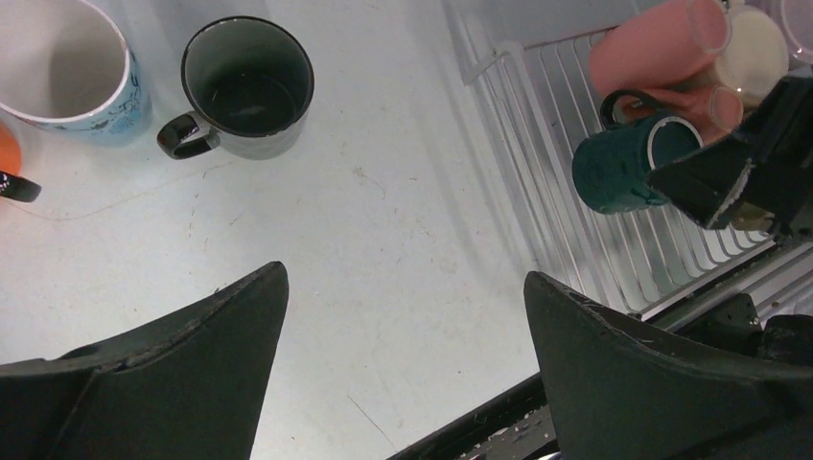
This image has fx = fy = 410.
(1) Put a dot at the midpoint of the orange mug seen at 18,189 and the teal mug seen at 631,149: is the orange mug seen at 18,189 to the dot's left or right?
Solution: left
(2) A person facing toward the camera: which side of the orange mug seen at 18,189 is the teal mug seen at 631,149 on for them, left or right?
Solution: left
